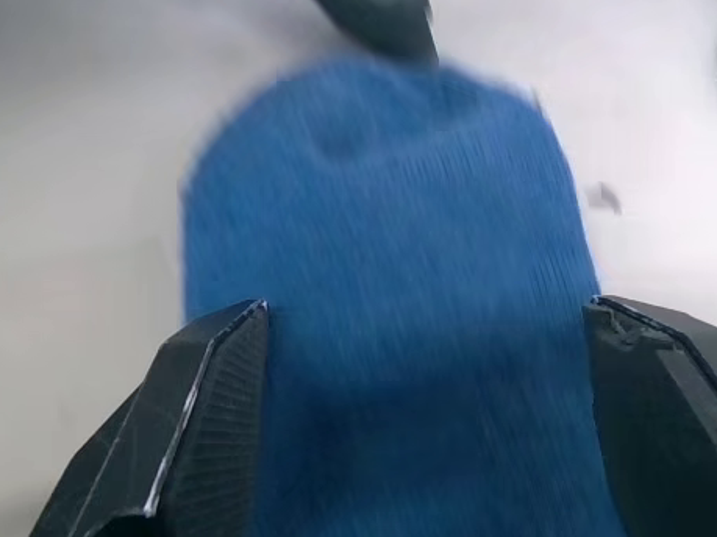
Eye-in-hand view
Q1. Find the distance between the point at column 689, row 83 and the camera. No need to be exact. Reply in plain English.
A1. Looks like 19 cm.

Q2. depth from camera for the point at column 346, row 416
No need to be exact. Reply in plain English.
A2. Somewhere near 10 cm.

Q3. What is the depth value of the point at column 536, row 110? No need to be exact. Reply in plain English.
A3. I'd say 12 cm.

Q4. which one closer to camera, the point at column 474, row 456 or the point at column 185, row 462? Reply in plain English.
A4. The point at column 185, row 462 is nearer the lens.

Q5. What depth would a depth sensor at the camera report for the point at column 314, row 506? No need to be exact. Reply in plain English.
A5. Roughly 9 cm.

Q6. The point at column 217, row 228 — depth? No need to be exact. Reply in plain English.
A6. About 11 cm.

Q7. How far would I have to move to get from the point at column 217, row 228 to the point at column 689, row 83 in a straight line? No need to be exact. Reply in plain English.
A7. 16 cm

